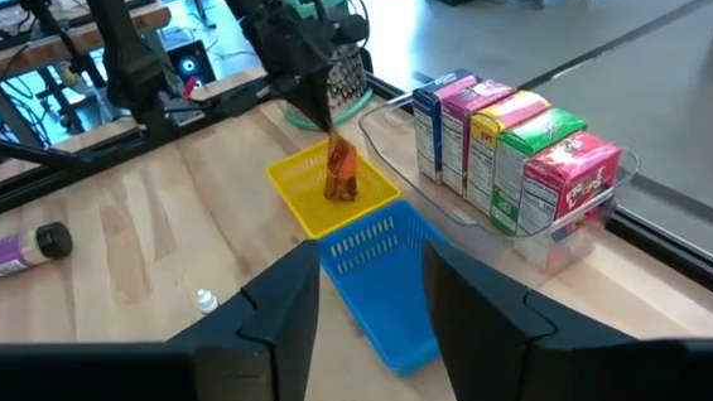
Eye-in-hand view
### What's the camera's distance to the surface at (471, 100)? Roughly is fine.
Approximately 0.44 m.

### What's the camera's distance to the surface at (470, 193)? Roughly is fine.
Approximately 0.49 m.

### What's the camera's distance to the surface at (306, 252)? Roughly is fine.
Approximately 0.10 m.

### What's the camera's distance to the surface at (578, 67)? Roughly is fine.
Approximately 2.37 m.

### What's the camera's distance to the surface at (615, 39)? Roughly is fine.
Approximately 2.55 m.

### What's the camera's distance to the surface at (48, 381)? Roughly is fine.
Approximately 0.03 m.

